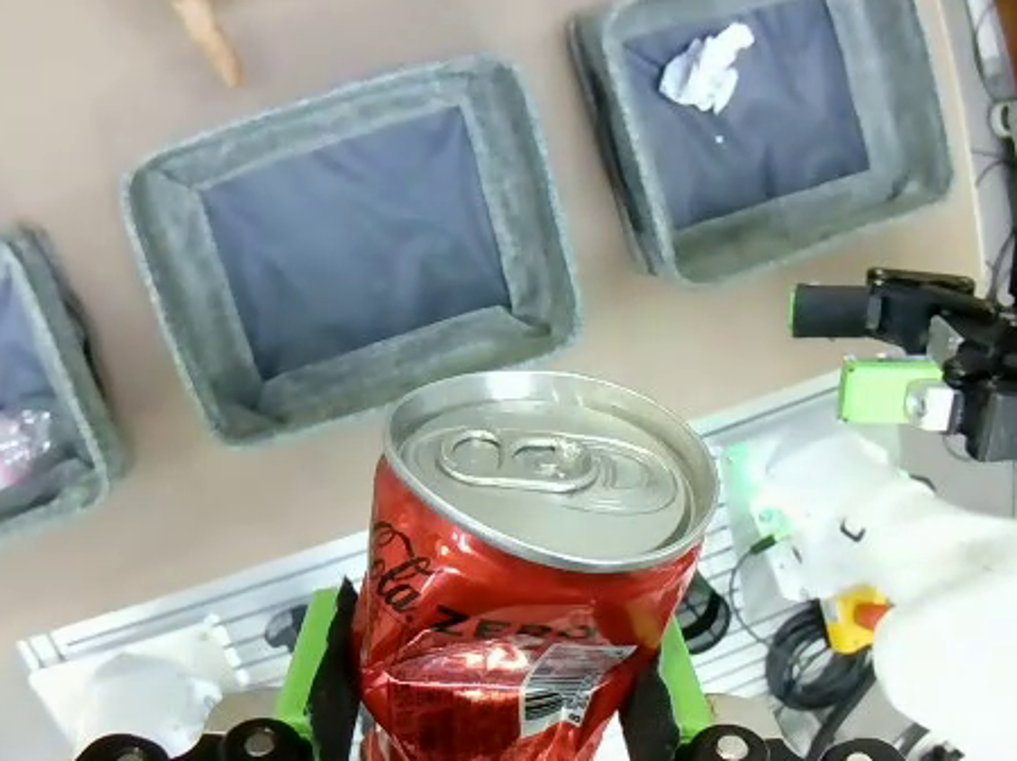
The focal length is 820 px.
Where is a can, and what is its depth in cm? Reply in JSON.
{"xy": [519, 605], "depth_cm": 11.1}
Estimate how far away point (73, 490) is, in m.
0.61
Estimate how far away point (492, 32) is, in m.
0.57
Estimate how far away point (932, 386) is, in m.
0.26
